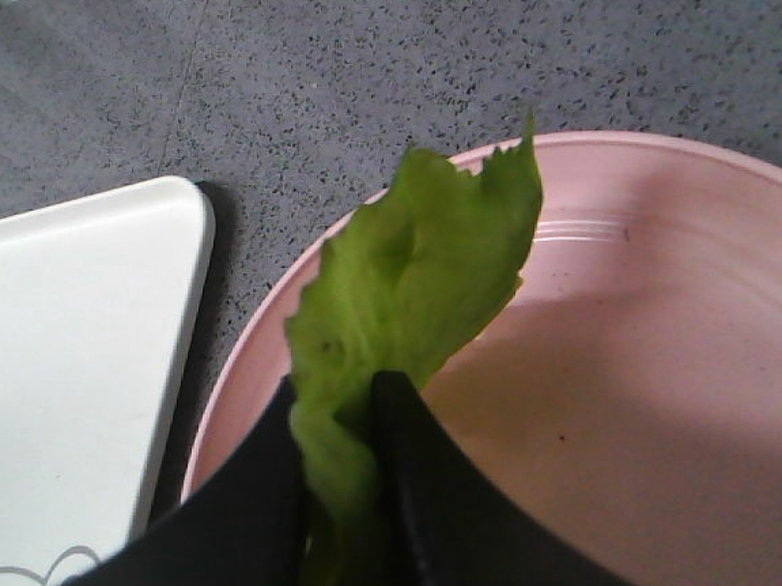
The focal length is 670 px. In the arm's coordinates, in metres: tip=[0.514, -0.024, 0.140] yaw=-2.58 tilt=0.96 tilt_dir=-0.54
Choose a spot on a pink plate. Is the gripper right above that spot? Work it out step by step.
Pink plate: at (616, 399)
Going straight down, the gripper lands at: (499, 477)
Gap right in the image ≈ 0.032 m
Gap up in the image ≈ 0.017 m
Image right, in the arm's axes = (cos(yaw), sin(yaw)) = (cos(-2.58), sin(-2.58)) = (-0.846, -0.533)
Image up, in the arm's axes = (-sin(yaw), cos(yaw)) = (0.533, -0.846)
Move = gap right · image right + gap up · image up = 0.032 · (-0.846, -0.533) + 0.017 · (0.533, -0.846) = (-0.018, -0.031) m
New position = tip + move = (0.514, -0.024) + (-0.018, -0.031) = (0.496, -0.055) m
Length of the move = √((-0.018)² + (-0.031)²) = 0.036 m
Lined up (within 0.02 m)? 0.036 ≥ 0.02, so no
